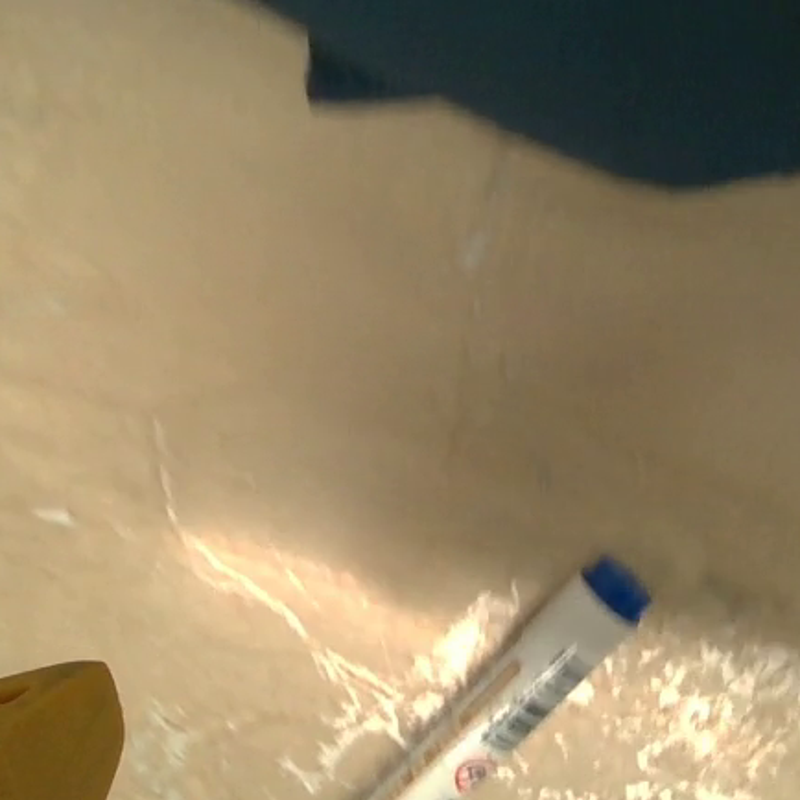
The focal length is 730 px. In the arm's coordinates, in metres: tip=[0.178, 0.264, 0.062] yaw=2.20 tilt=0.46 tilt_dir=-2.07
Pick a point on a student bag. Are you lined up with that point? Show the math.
Student bag: pixel (706, 93)
Where the gripper would land: (520, 597)
Error right in the picture ≈ 0.033 m
Error up in the picture ≈ 0.092 m
Picture right, in the arm's axes = (cos(yaw), sin(yaw)) = (cos(2.20), sin(2.20)) = (-0.589, 0.808)
Picture up, in the arm's axes = (-sin(yaw), cos(yaw)) = (-0.808, -0.589)
Move = error right * picture right + error up * picture up = 0.033 * (-0.589, 0.808) + 0.092 * (-0.808, -0.589) = (-0.094, -0.028) m
Goal = tip + move = (0.178, 0.264) + (-0.094, -0.028) = (0.084, 0.236) m
Distance to move = sqrt((-0.094)^2 + (-0.028)^2) = 0.098 m
Lined up (within 0.02 m)? 0.098 >= 0.02, so no
